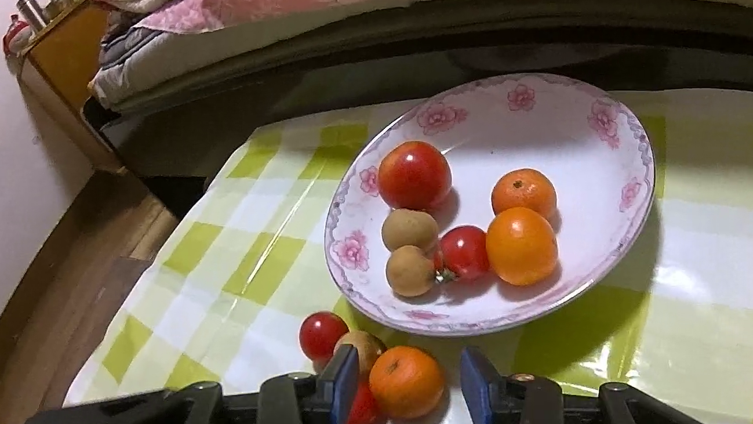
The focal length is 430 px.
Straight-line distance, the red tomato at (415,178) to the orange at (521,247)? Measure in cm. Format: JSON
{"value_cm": 7.9}
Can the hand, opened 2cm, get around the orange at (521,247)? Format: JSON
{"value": false}
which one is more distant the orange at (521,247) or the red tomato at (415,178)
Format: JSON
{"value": "red tomato"}
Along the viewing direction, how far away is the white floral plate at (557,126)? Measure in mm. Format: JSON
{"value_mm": 246}
